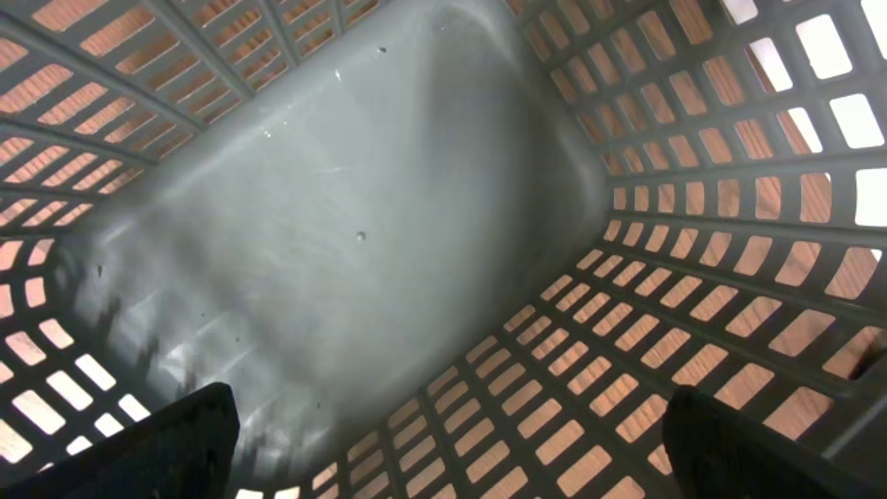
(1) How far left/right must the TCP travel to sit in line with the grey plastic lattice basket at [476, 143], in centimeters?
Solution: 2.2 cm to the right
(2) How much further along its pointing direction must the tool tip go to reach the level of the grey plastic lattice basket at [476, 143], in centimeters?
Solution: about 26.6 cm
